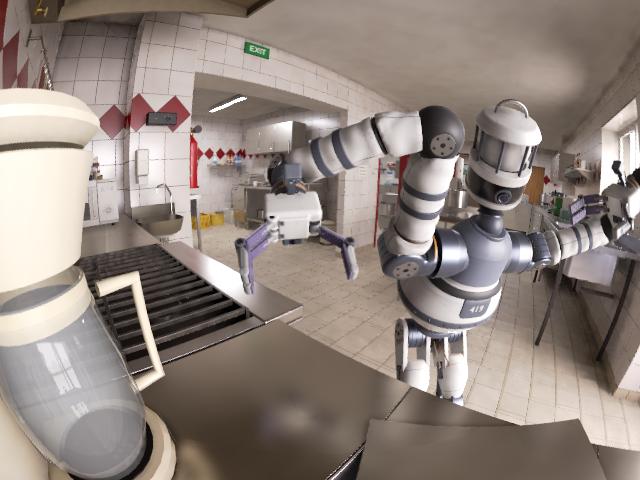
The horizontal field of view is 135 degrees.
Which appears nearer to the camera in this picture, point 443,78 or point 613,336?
point 613,336

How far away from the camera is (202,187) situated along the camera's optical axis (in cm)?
567.2

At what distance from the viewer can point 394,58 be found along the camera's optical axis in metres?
2.399

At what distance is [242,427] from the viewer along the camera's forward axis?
0.258 meters

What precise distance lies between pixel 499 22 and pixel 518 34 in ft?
0.798

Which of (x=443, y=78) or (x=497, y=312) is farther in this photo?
(x=443, y=78)

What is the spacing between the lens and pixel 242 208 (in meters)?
5.381

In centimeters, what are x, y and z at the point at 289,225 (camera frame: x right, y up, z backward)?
(-4.3, 2.0, -38.1)

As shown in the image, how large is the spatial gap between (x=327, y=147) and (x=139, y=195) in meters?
1.738

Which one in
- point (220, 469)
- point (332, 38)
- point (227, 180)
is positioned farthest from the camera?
point (227, 180)

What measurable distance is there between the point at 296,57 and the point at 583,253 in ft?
10.672

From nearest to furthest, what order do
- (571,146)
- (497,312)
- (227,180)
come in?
(497,312)
(571,146)
(227,180)

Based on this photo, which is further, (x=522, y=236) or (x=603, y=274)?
(x=603, y=274)

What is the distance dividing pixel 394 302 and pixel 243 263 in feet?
7.855

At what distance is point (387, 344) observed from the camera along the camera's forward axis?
183.1 centimetres

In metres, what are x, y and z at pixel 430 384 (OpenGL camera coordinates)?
(0.666, -0.871, -1.391)

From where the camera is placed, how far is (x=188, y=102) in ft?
5.556

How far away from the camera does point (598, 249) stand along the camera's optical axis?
1.200 meters

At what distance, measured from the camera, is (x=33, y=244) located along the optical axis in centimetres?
9.2

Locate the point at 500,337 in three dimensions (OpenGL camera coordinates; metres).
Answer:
(1.478, -0.798, -1.793)

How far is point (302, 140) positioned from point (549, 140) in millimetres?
5647

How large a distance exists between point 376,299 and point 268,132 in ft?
12.817

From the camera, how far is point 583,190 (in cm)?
273.5
